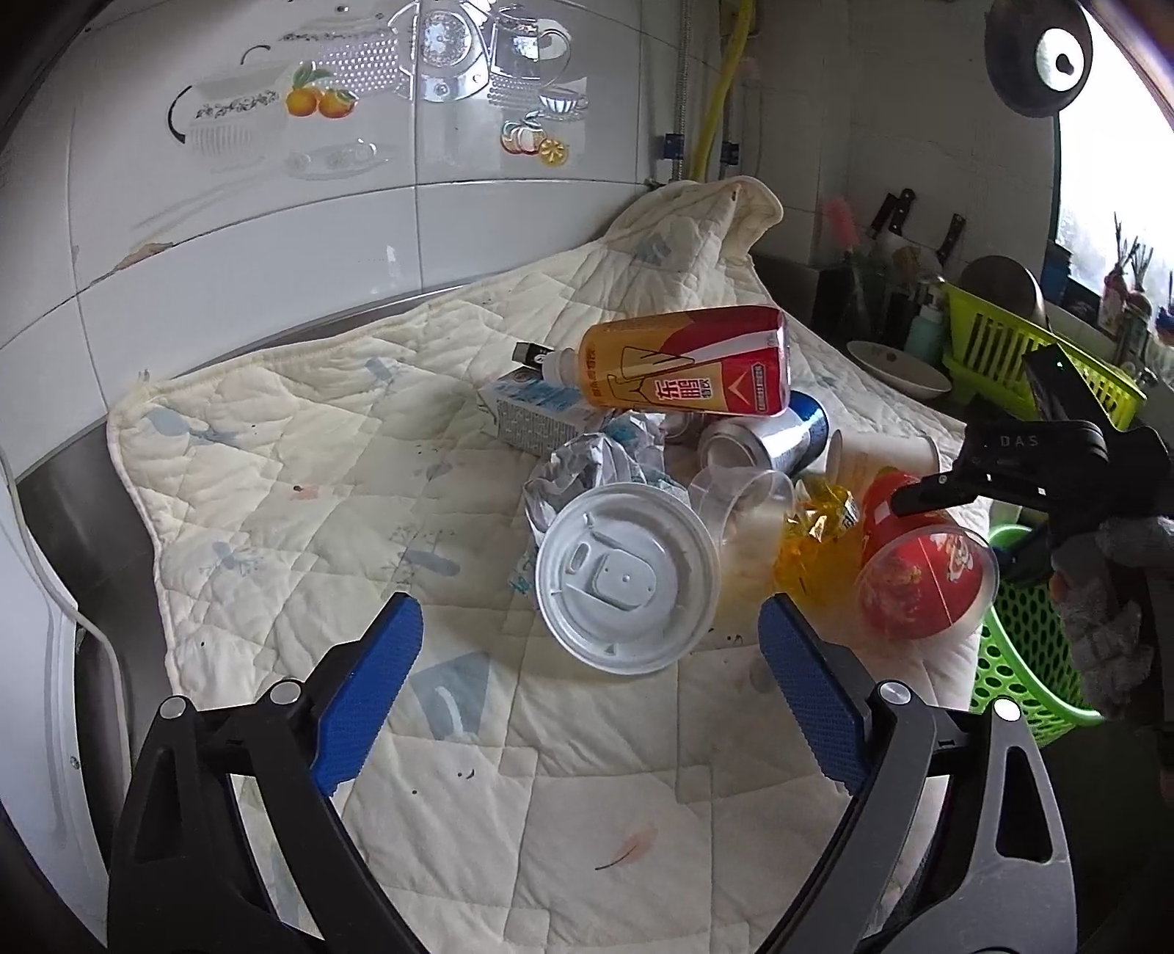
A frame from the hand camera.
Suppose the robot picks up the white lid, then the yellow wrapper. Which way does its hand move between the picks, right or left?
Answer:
right
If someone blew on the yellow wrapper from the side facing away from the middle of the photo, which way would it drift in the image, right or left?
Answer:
left
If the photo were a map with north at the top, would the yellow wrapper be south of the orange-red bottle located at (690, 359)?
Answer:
yes
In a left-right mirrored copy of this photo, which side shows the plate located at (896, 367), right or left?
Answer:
left
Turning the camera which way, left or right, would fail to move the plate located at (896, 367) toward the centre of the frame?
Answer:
left
